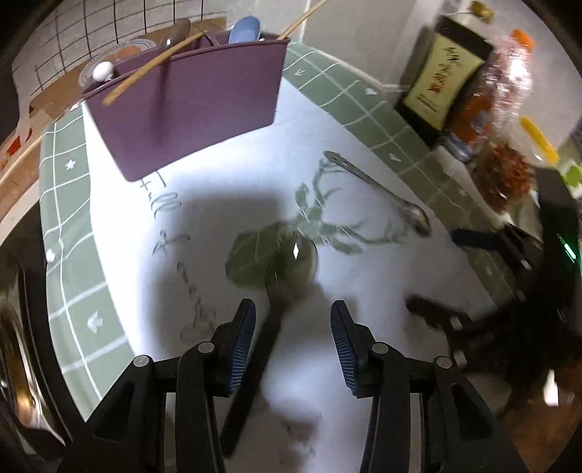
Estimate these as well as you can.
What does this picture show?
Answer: A robot gripper's dark fingers reach over a tabletop with a couple of utensils lying on it, near a purple container of more utensils and some bottles and jars.
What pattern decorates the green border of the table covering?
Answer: White crisscross lines with leaf-like motifs
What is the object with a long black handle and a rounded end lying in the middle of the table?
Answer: A spoon-like utensil
Which is the far one, the point at 241,212 or the point at 141,270?
Answer: the point at 241,212
